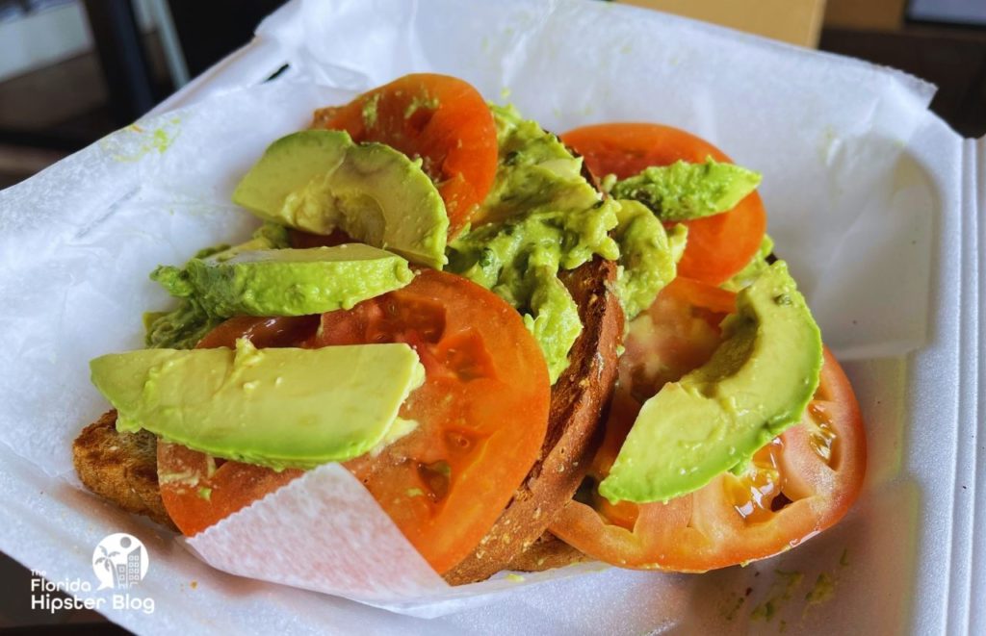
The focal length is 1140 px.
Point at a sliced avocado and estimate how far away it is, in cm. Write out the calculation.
Location: (264, 397)
Endpoints: (92, 383), (403, 400)
Size in pixels = sqrt((403 - 92)^2 + (400 - 383)^2) = 311 px
Physical size: about 5.9 cm
Depth = focal length * physical size / size in pixels = 1140 * 5.9 / 311 = 21.6 cm
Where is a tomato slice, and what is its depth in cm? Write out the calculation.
Location: (448, 415)
Endpoints: (161, 485), (545, 376)
Size in pixels = sqrt((545 - 161)^2 + (485 - 376)^2) = 399 px
Physical size: about 7.8 cm
Depth = focal length * physical size / size in pixels = 1140 * 7.8 / 399 = 22.3 cm
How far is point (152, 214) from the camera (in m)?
0.29
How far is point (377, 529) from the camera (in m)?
0.21
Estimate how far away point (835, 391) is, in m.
0.28
